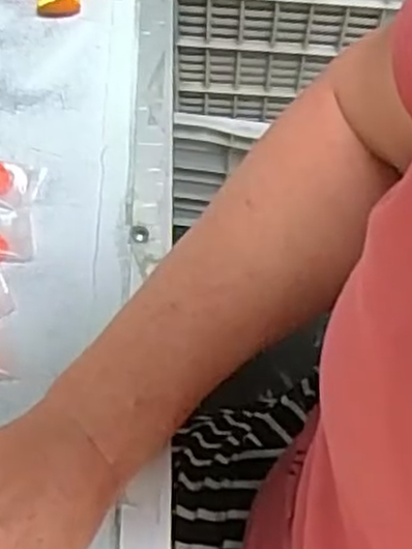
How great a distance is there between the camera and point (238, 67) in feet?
3.084

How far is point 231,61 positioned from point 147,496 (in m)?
0.655

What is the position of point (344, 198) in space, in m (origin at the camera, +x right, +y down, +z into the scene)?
(0.063, -0.036, 0.368)

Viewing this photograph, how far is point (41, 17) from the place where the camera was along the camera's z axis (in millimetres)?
552

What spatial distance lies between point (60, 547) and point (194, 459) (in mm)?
201

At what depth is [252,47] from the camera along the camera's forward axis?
90.8 centimetres

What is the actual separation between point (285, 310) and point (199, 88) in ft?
2.127

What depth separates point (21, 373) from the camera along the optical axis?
42.2cm

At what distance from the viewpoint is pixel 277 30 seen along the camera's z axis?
881mm

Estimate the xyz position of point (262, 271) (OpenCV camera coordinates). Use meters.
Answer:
(0.026, -0.002, 0.374)

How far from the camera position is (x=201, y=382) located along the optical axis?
37.3 centimetres

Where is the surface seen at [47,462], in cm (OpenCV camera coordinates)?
(-7.1, 8.3, 35.1)

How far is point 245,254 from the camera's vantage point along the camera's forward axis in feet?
1.223

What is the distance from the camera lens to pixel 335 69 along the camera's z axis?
1.224 feet

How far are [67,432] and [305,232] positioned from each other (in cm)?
14.3

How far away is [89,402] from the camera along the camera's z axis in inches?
14.31
